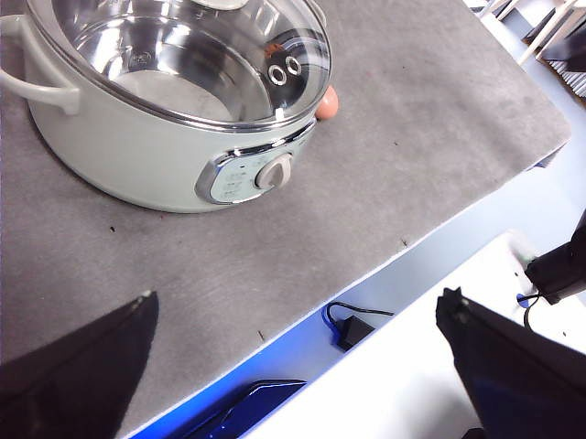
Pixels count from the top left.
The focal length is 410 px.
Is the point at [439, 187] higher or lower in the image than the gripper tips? In the image, the point at [439, 187] appears higher than the gripper tips.
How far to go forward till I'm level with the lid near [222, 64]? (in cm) Looks like 37 centimetres.
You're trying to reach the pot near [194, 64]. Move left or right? Easy: left.
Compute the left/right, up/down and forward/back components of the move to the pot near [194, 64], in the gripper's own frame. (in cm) The fingertips will meet the pot near [194, 64] after a gripper-frame move of 12 centimetres to the left, 7 centimetres up and 38 centimetres forward.
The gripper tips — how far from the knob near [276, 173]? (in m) 0.24 metres, roughly.
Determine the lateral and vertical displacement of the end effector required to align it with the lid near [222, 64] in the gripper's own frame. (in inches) It's 3 inches to the left and 3 inches up.
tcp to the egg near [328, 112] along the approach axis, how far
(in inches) Something like 17 inches.
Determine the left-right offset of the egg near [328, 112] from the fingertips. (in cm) It's 4 centimetres to the right.
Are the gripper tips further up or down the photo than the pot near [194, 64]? In the photo, the gripper tips appear further down.
